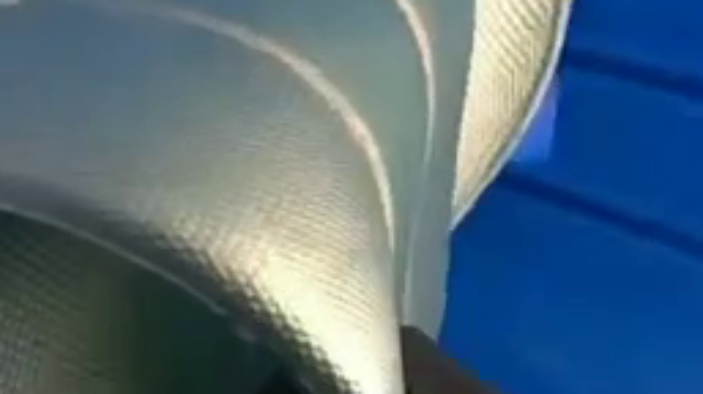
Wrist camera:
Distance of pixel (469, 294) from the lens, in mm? 196
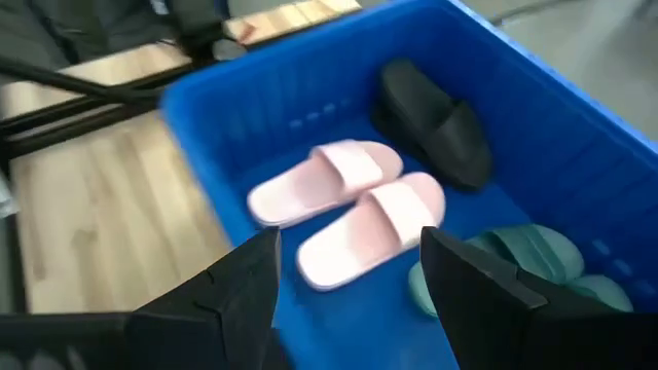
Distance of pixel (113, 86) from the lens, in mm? 579
